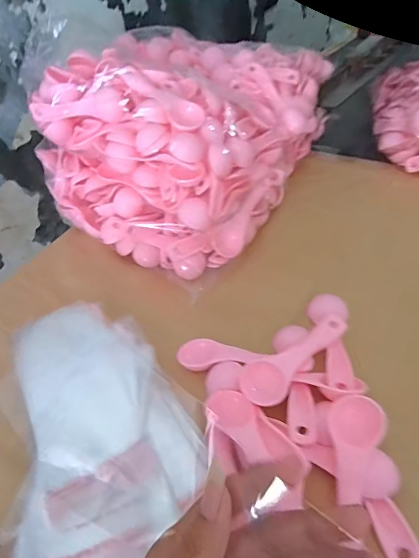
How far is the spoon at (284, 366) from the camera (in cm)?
32.5
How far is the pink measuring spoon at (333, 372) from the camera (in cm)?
34.2
